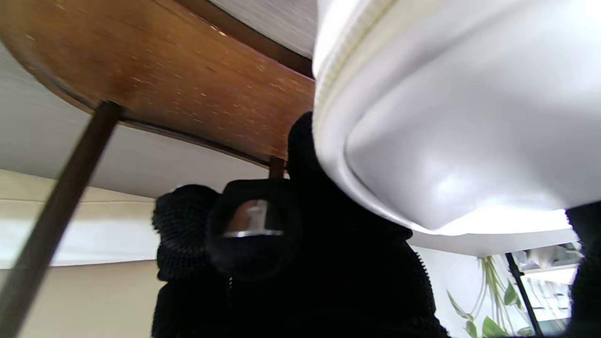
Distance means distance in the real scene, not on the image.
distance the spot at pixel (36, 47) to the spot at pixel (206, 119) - 3.7 inches
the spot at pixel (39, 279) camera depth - 4.9 inches
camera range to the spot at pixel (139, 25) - 4.8 inches
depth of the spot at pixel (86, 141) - 6.2 inches
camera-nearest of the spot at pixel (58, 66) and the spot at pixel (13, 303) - the spot at pixel (13, 303)
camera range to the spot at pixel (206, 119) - 7.2 inches
